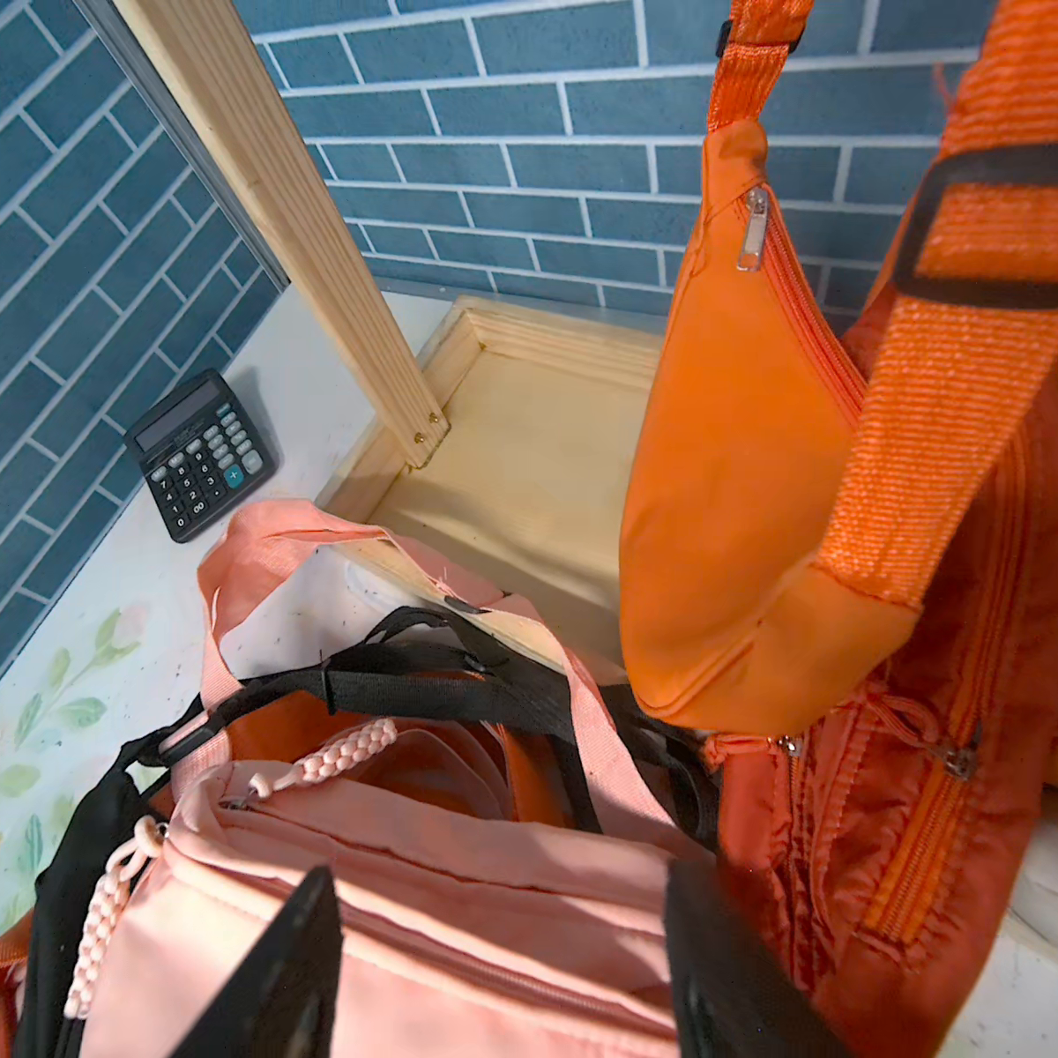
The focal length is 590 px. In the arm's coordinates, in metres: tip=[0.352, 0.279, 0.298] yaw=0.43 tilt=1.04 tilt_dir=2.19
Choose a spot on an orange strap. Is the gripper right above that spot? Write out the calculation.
Orange strap: at (957, 383)
Spot straight below the gripper: (616, 919)
Gap right in the image ≈ 0.089 m
Gap up in the image ≈ 0.074 m
Image right, in the arm's axes = (cos(yaw), sin(yaw)) = (cos(0.43), sin(0.43)) = (0.909, 0.417)
Image up, in the arm's axes = (-sin(yaw), cos(yaw)) = (-0.417, 0.909)
Move = gap right · image right + gap up · image up = 0.089 · (0.909, 0.417) + 0.074 · (-0.417, 0.909) = (0.050, 0.104) m
New position = tip + move = (0.352, 0.279) + (0.050, 0.104) = (0.402, 0.383) m
Length of the move = √(0.050² + 0.104²) = 0.115 m
Lined up (within 0.02 m)? 0.115 ≥ 0.02, so no
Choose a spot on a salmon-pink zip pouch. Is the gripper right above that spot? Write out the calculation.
Salmon-pink zip pouch: at (410, 897)
Spot straight below the gripper: (616, 919)
Gap right in the image ≈ -0.074 m
Gap up in the image ≈ 0.005 m
Image right, in the arm's axes = (cos(yaw), sin(yaw)) = (cos(0.43), sin(0.43)) = (0.909, 0.417)
Image up, in the arm's axes = (-sin(yaw), cos(yaw)) = (-0.417, 0.909)
Move = gap right · image right + gap up · image up = -0.074 · (0.909, 0.417) + 0.005 · (-0.417, 0.909) = (-0.069, -0.026) m
New position = tip + move = (0.352, 0.279) + (-0.069, -0.026) = (0.283, 0.253) m
Length of the move = √((-0.069)² + (-0.026)²) = 0.074 m
Lined up (within 0.02 m)? 0.074 ≥ 0.02, so no
